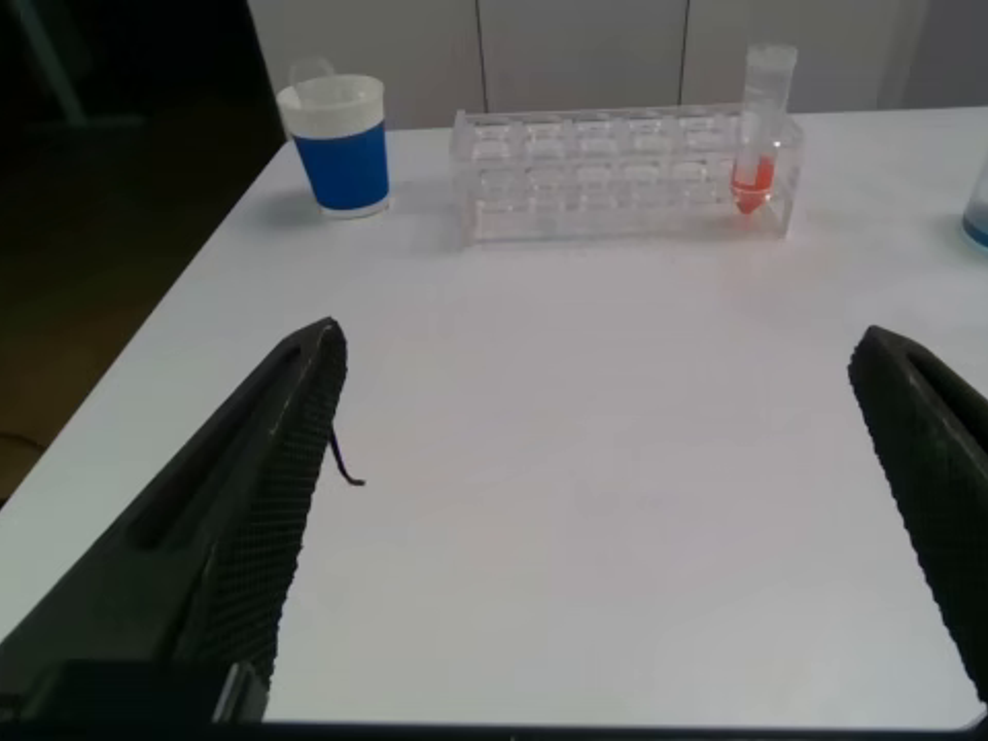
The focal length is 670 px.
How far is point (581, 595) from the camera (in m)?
0.272
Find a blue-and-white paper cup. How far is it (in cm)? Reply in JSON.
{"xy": [330, 106], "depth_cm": 51.6}
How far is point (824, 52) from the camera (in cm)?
110.6
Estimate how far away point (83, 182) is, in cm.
252.2
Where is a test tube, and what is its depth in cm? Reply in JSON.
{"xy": [768, 60], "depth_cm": 41.7}
